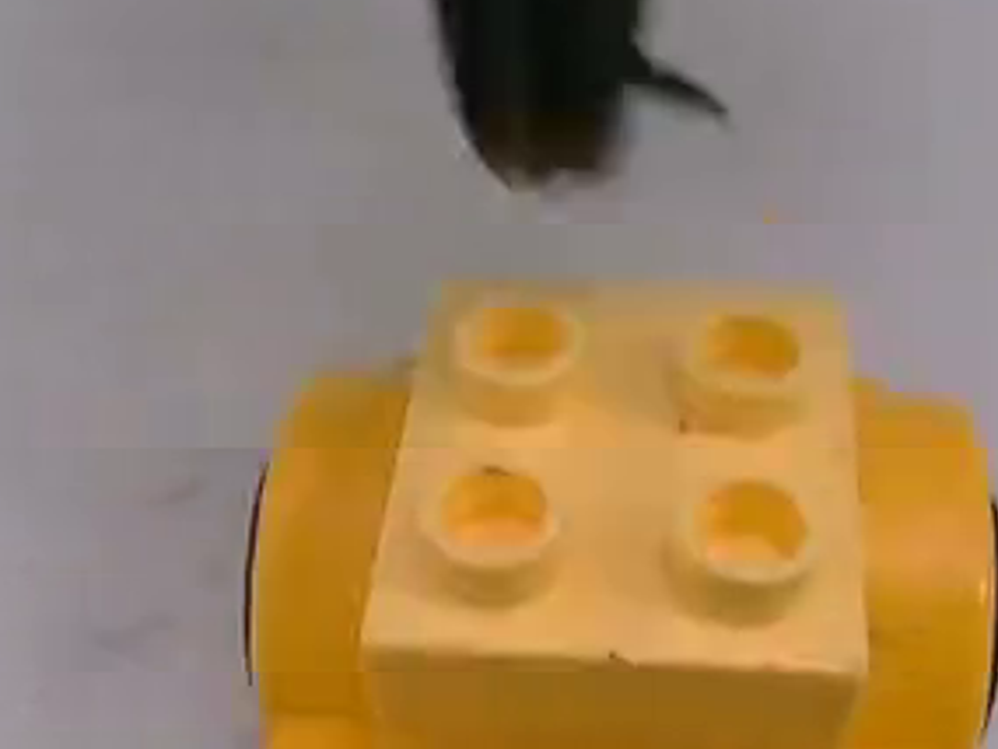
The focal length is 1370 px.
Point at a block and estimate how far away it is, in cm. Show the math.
Pixel: (614, 621)
Opposite edges: (380, 536), (859, 560)
Apparent span = sqrt((859 - 380)^2 + (560 - 536)^2) = 480 px
Real span ≈ 3.2 cm
Distance = focal length * real span / apparent span = 1370 * 3.2 / 480 = 9.1 cm
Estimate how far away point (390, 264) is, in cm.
16.8
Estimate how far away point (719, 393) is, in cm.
9.5
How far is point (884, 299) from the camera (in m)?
0.166
